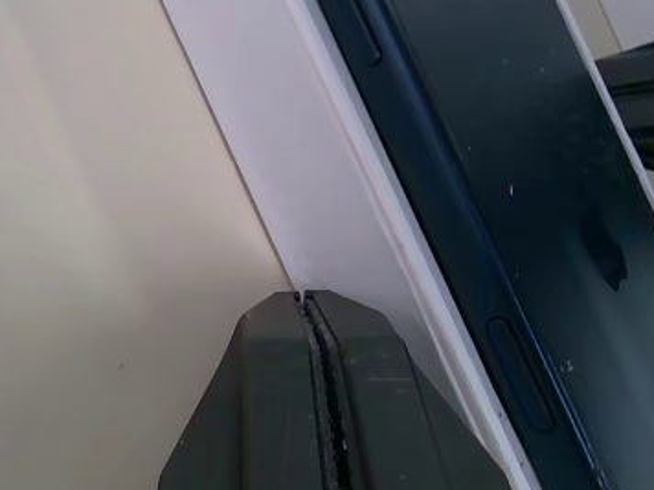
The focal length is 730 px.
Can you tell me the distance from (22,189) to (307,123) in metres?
0.04

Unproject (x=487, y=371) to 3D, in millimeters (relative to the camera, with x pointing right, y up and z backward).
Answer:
(21, -16, -97)

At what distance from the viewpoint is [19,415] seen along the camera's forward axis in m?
0.07

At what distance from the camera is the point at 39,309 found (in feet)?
0.26

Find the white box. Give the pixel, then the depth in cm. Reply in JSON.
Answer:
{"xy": [254, 122], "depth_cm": 10.3}

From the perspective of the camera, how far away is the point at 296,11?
97mm

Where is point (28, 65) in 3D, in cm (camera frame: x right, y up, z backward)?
(-3.8, 2.3, -9.0)

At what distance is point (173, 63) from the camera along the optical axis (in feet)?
0.35

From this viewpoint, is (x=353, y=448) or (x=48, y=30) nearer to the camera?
(x=353, y=448)

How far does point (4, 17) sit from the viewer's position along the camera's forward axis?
3.50 inches

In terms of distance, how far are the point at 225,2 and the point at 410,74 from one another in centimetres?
2.8

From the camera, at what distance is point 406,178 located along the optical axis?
97mm

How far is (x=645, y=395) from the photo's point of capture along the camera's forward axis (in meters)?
0.12

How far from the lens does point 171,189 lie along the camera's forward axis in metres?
0.10

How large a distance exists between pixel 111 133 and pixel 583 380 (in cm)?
7.1

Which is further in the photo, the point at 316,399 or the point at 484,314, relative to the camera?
the point at 484,314

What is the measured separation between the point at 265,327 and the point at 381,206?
0.02 m

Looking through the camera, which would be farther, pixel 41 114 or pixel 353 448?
pixel 41 114
